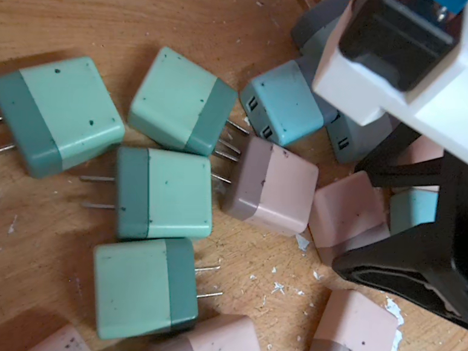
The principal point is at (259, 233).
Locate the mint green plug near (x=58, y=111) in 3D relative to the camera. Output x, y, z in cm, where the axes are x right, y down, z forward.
(-9.4, -4.8, 18.2)
